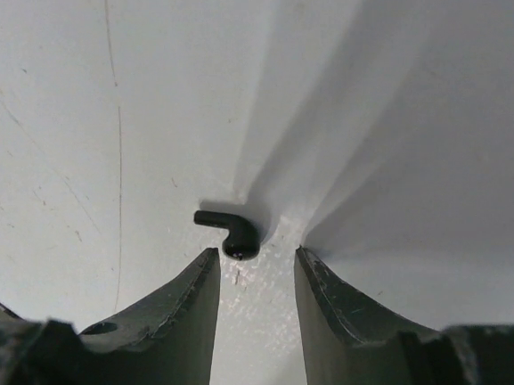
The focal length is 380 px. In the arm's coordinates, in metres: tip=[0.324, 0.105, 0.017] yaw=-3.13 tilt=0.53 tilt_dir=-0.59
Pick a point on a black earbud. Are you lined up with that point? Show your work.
Black earbud: pixel (240, 245)
Going straight down, the gripper lands at: (265, 243)
Gap right in the image ≈ -0.008 m
Gap up in the image ≈ 0.000 m
Image right, in the arm's axes = (cos(yaw), sin(yaw)) = (cos(-3.13), sin(-3.13)) = (-1.000, -0.012)
Image up, in the arm's axes = (-sin(yaw), cos(yaw)) = (0.012, -1.000)
Move = gap right * image right + gap up * image up = -0.008 * (-1.000, -0.012) + 0.000 * (0.012, -1.000) = (0.008, 0.000) m
New position = tip + move = (0.324, 0.105) + (0.008, 0.000) = (0.332, 0.105) m
Distance to move = sqrt(0.008^2 + 0.000^2) = 0.008 m
Lined up (within 0.02 m)? 0.008 < 0.02, so yes
